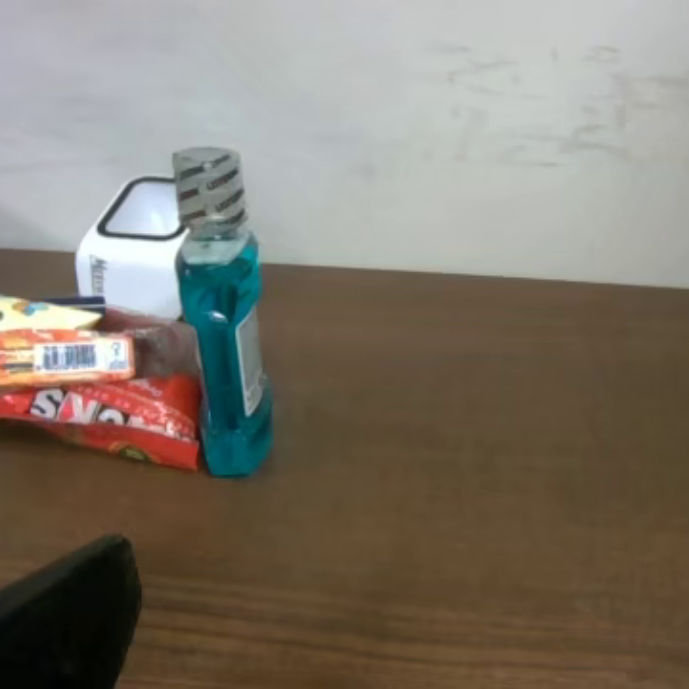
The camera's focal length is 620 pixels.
The sideways direction that takes the gripper away from the Listerine bottle at [219, 255] is right.
Along the image's vertical axis, the Listerine bottle at [219, 255] is displaced from the red snack bag at [129, 418] in this direction: up.
For horizontal centring in the image, the red snack bag at [129, 418] has to move to the right.
